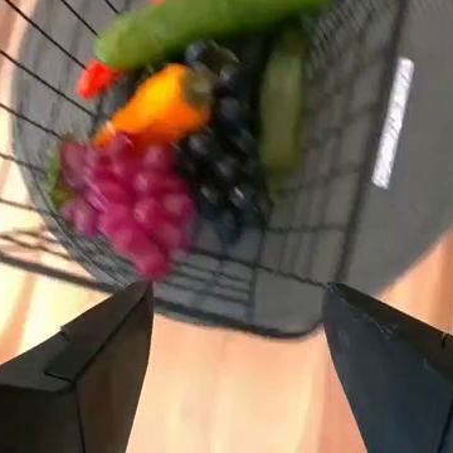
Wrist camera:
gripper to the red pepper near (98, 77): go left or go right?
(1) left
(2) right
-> (1)
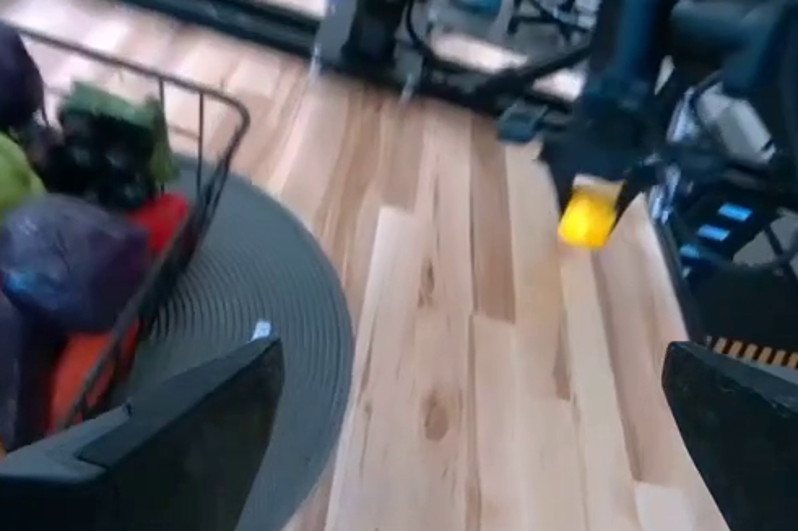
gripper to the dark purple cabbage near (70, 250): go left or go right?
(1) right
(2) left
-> (2)
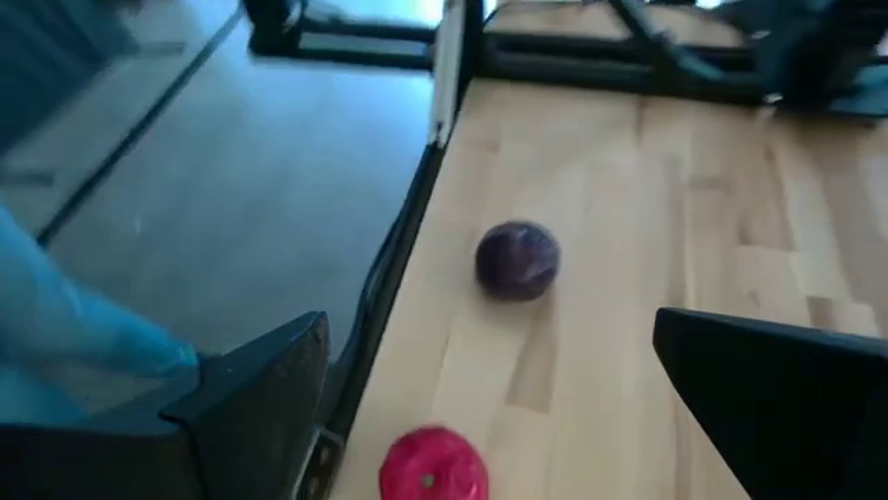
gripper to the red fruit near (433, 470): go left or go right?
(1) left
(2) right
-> (1)
